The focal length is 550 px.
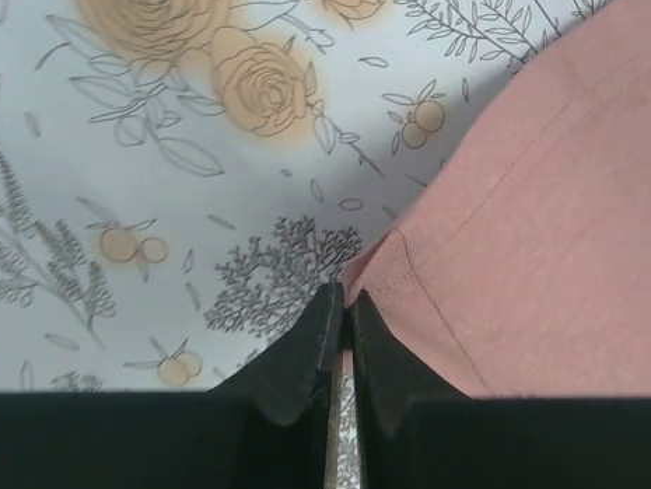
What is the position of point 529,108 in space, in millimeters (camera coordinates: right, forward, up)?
(66, 172, 43)

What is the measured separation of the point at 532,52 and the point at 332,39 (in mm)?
64

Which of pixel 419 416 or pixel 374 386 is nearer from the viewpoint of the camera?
pixel 419 416

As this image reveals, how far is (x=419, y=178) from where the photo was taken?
17.7cm

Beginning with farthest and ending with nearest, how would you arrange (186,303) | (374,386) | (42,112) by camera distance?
1. (186,303)
2. (42,112)
3. (374,386)

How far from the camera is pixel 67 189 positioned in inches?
6.66

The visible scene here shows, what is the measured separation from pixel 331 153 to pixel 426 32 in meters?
0.047

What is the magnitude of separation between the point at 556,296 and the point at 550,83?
0.241ft

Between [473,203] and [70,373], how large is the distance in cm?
14.5

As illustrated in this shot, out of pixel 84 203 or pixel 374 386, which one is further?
pixel 84 203

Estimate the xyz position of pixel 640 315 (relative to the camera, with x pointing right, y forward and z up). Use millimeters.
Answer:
(117, 198, -27)

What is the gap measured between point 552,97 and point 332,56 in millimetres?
72

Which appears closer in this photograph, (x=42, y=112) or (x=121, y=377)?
(x=42, y=112)

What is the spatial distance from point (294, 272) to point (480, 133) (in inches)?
2.96

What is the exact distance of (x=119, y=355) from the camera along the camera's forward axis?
186 mm

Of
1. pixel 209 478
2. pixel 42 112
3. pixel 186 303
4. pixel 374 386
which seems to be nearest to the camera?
pixel 209 478

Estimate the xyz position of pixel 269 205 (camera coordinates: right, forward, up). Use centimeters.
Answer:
(-1.8, 17.6, 1.3)

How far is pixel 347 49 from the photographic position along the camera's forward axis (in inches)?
6.46

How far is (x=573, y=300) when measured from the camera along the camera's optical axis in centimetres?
19.3

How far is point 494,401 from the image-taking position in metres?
0.034

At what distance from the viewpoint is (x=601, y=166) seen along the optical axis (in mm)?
180

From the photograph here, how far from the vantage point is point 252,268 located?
0.596 ft

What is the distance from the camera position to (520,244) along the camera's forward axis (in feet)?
0.604
